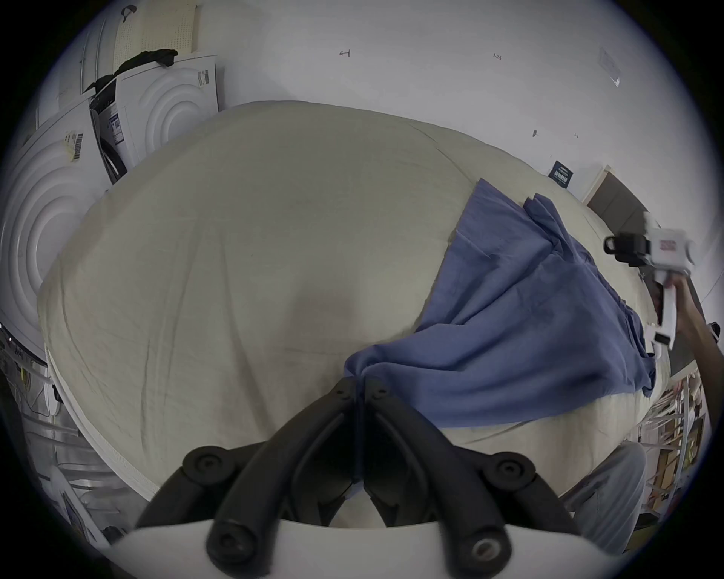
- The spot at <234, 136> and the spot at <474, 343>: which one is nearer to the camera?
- the spot at <474, 343>
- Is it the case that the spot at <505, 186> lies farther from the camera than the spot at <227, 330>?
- yes
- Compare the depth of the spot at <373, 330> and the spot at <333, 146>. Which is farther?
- the spot at <333, 146>
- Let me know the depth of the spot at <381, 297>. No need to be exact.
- 17 centimetres
